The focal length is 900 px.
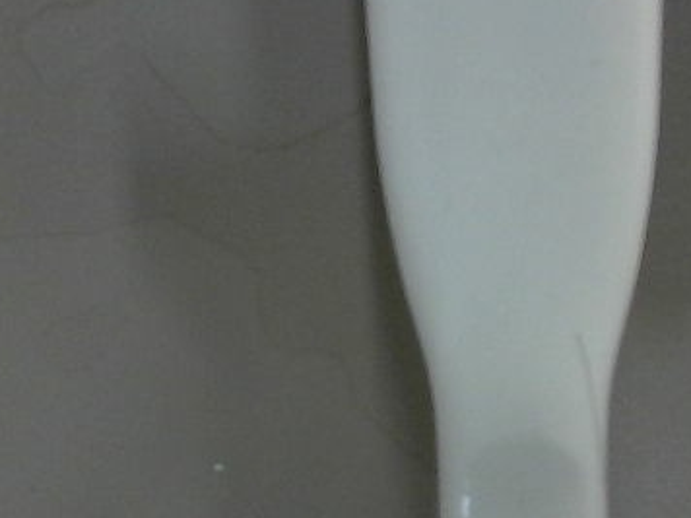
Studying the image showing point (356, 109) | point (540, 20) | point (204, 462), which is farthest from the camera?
point (204, 462)

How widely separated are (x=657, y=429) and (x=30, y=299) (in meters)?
0.143

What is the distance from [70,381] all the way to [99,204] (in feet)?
0.137

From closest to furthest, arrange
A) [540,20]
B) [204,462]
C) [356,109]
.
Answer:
[540,20], [356,109], [204,462]

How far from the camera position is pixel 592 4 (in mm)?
148

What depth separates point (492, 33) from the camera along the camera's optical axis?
0.485 feet

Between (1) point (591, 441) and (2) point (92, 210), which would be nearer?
(1) point (591, 441)

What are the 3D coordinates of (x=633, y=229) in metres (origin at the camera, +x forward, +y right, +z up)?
(0.162, 0.053, 0.005)

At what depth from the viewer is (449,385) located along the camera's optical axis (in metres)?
0.158

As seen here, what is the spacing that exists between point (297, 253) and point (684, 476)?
0.101 meters

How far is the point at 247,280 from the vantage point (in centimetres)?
20.2

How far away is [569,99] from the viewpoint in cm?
15.0

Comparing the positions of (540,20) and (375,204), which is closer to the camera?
(540,20)

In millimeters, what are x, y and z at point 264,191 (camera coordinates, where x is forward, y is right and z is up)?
(196, -17, 15)

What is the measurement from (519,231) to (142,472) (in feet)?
0.370

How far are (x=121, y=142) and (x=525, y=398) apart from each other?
0.102 meters

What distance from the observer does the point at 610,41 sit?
0.150 meters

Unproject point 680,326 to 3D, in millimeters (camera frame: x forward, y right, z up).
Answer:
(194, 74, -15)

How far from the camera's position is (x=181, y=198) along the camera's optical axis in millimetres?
199

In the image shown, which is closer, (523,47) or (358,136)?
(523,47)

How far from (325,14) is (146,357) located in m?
0.086

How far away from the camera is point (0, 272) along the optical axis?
208 mm

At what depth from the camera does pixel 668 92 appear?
0.181m
